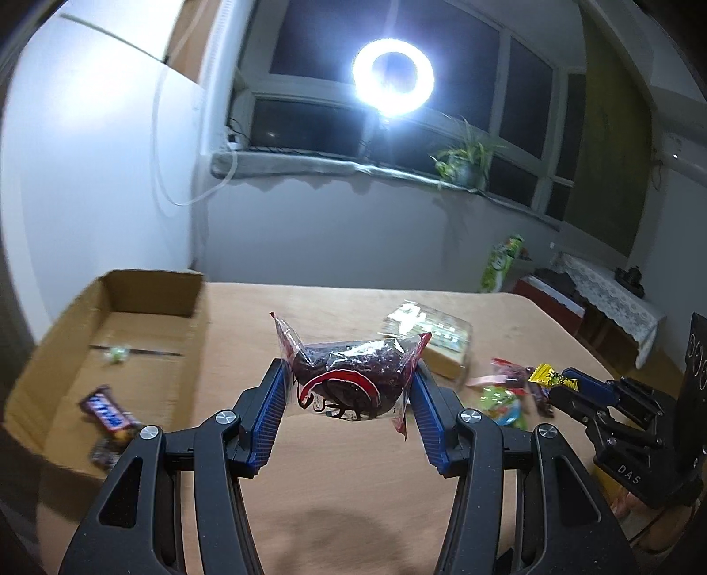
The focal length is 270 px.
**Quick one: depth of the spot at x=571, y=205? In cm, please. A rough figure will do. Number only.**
93

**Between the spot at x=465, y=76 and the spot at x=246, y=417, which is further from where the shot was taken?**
spot at x=465, y=76

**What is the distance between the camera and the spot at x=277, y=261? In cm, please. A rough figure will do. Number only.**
82

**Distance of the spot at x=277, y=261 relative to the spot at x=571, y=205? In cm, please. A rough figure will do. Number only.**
134

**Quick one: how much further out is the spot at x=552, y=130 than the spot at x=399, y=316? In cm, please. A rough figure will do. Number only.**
112

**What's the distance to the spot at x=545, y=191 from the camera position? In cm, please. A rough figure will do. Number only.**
175

